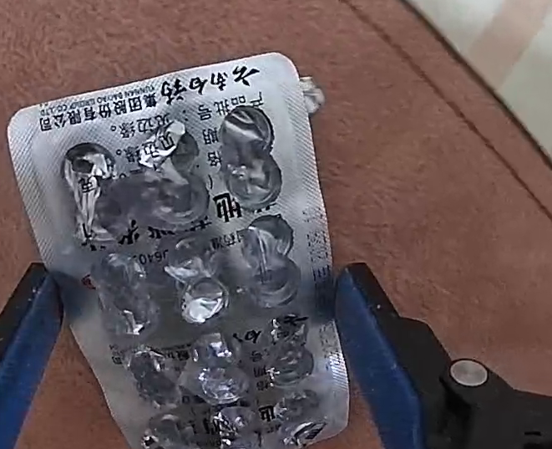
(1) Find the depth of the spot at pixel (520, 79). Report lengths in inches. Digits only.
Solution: 4.8
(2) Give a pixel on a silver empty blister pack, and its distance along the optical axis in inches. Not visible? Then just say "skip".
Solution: (194, 280), 4.2 in
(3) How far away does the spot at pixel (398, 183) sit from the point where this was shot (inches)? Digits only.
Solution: 4.9
